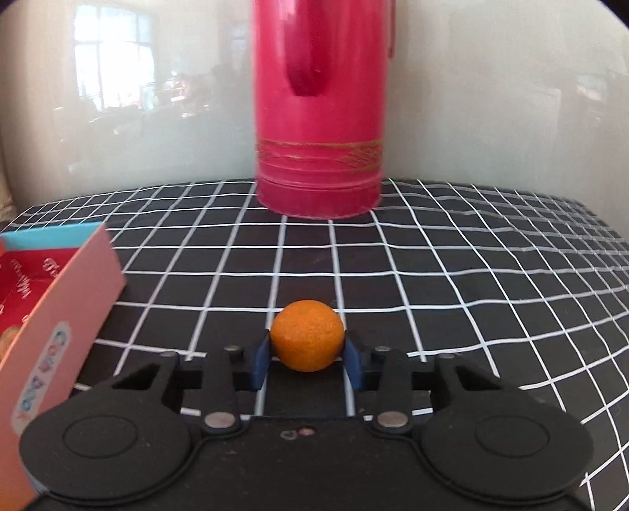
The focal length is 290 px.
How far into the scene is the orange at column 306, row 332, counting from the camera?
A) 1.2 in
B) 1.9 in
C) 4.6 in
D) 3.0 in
C)
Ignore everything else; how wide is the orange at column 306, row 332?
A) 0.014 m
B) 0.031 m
B)
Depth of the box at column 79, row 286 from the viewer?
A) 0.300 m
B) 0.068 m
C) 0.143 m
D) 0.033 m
C)
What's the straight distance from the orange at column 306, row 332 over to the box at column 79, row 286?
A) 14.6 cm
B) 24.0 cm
A)
